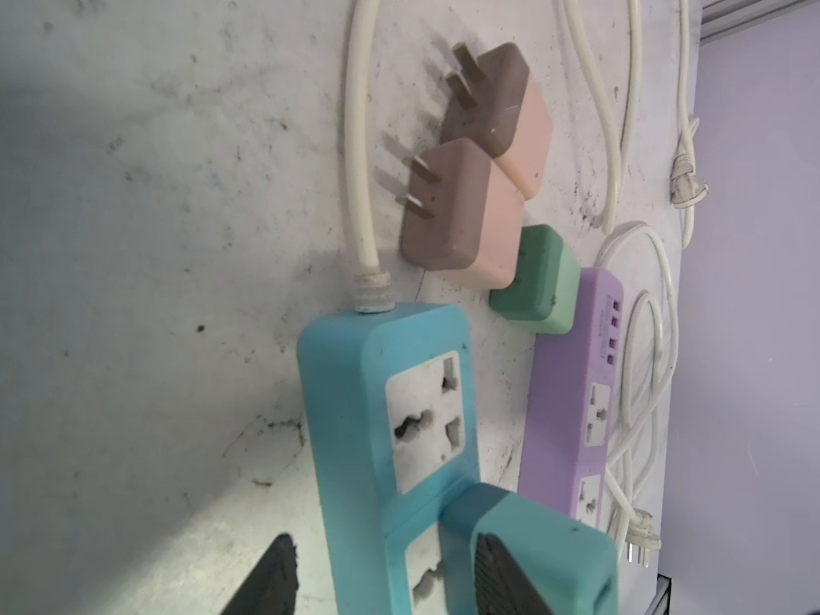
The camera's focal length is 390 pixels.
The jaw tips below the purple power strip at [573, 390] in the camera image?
yes

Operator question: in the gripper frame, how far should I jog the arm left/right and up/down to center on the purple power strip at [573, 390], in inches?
4.0 inches right, then 1.3 inches down

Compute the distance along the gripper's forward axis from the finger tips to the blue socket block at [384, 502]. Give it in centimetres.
1.8 centimetres

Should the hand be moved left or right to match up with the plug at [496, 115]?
right

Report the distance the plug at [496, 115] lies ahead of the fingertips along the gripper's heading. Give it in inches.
4.1 inches

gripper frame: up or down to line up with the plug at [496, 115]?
up

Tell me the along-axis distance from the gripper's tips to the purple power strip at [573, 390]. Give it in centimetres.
11.5 centimetres

